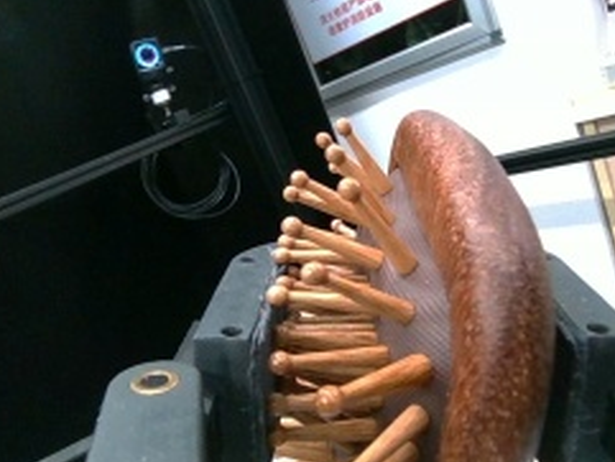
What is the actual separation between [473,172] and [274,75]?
1.474m

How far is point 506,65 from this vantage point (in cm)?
131.5

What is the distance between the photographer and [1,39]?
1.237 meters

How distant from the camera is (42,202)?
125.2cm

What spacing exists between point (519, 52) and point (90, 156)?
104.2cm

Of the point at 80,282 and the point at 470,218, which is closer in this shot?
the point at 470,218

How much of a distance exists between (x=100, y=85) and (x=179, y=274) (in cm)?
50.8

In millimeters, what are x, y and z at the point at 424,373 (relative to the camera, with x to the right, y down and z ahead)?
(17, 21, 78)

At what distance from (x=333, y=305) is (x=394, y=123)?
60.97 inches

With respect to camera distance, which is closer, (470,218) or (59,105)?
(470,218)

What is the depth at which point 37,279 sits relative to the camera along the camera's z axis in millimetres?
1272

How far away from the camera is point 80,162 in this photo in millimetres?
1340

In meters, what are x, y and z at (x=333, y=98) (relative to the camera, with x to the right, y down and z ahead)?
(0.081, -0.396, 1.677)

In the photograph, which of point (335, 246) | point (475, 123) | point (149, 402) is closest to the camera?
point (149, 402)

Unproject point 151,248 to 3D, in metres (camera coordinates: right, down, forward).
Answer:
(-0.398, 0.048, 1.459)

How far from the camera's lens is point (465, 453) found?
0.065 m

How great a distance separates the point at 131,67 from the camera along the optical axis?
1.428 metres

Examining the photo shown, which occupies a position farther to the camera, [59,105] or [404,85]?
[404,85]

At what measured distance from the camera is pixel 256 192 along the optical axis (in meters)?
1.616

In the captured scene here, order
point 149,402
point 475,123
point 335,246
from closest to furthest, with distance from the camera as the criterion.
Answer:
point 149,402 < point 335,246 < point 475,123

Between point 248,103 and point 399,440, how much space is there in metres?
1.478

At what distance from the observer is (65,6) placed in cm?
132.1
